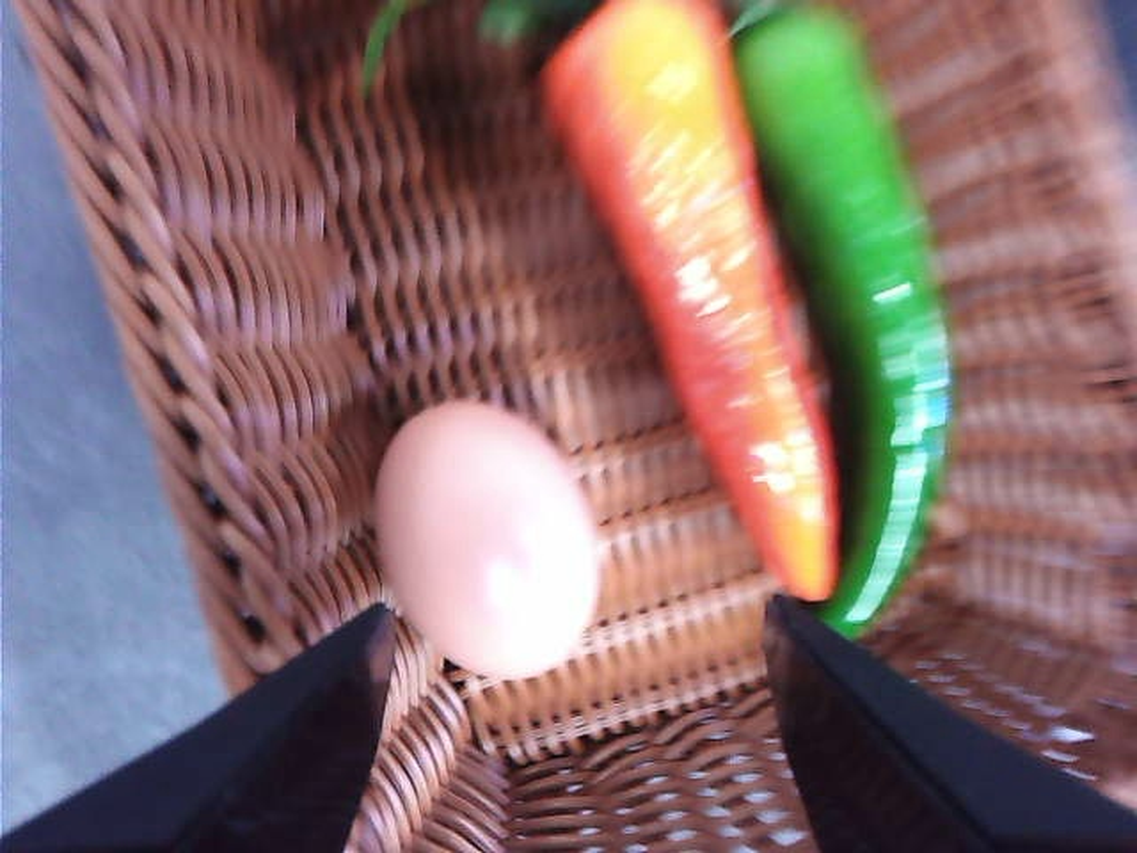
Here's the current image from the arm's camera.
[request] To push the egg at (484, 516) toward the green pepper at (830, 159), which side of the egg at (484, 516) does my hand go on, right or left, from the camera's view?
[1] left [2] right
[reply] 1
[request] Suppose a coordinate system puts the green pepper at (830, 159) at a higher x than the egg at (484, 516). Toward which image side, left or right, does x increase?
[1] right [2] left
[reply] 1
